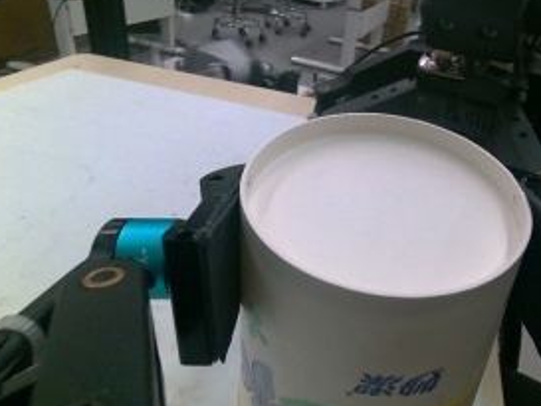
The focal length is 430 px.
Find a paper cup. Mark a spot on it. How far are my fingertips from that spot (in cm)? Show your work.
Where the fingertips would meet: pixel (367, 219), depth: about 11.4 cm
Paper cup: pixel (387, 218), depth: about 7.8 cm
Forward = object depth - fingertip depth = 7.8 - 11.4 = -3.6 cm
Right of the fingertips: about 0.1 cm
Down from the fingertips: about -0.3 cm
Straight-line distance = sqrt(forward^2 + right^2 + down^2) = sqrt((-3.6)^2 + 0.1^2 + (-0.3)^2) = 3.6 cm
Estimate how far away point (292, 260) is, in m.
0.064
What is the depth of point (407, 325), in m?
0.061
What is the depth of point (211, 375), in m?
0.216
